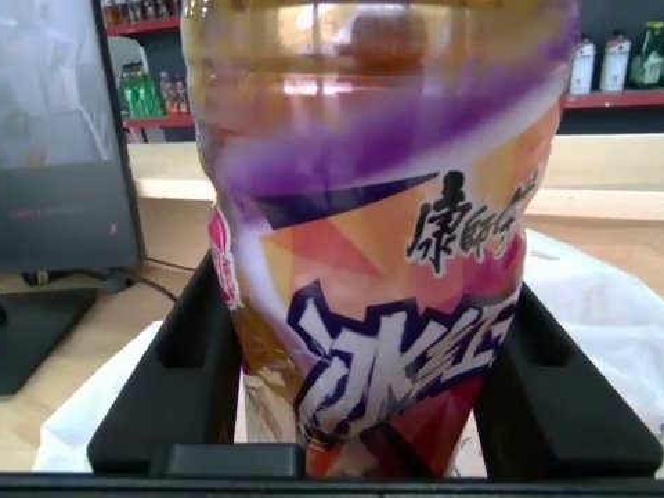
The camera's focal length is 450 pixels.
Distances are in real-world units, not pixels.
So how far is the point at 569,159 from the point at 451,262?
0.335 m or so.

Work out how far the point at 451,262 is from the camera's viewpoint.
Close to 0.070 m.

Tell me the distance between the point at 76,228 and the point at 410,360.
They're about 0.445 m apart.

How much distance separates the camera from the point at 511,354?
Around 0.083 m.

Estimate the distance between the camera and the point at 569,159.
It's roughly 0.355 m from the lens.

Distance of the point at 596,40 from the lens?
1.572 m, roughly.

please estimate depth for the point at 372,179
Close to 0.062 m.

